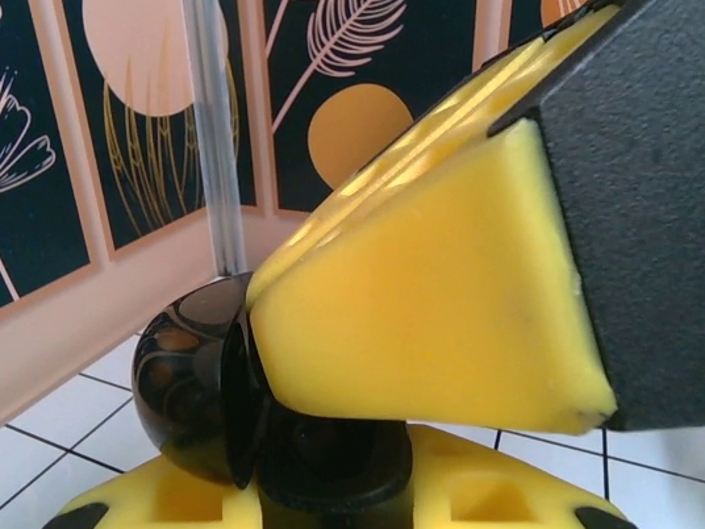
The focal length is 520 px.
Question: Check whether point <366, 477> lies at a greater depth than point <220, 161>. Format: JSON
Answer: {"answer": false}

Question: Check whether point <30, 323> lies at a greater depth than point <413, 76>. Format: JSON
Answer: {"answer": false}

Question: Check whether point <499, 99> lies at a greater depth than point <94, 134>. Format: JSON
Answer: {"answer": false}

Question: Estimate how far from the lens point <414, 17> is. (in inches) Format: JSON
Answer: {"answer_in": 26.6}

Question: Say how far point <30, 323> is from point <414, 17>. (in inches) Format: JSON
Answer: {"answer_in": 24.2}

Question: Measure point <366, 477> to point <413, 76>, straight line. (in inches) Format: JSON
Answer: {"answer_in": 27.7}

